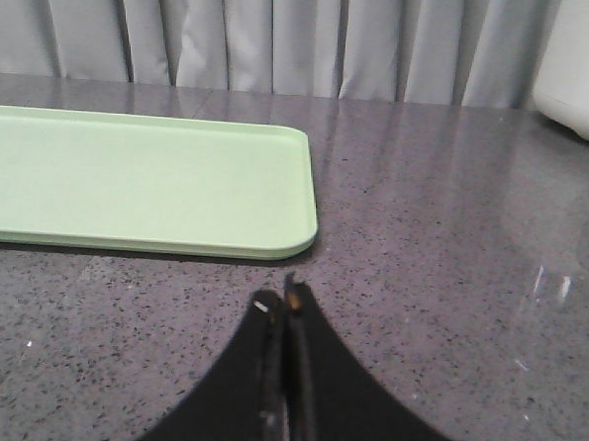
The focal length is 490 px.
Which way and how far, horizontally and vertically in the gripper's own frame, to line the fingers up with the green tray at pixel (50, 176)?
left 0.184 meters, down 0.056 meters
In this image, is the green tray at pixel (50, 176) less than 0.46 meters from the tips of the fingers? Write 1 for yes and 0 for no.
1
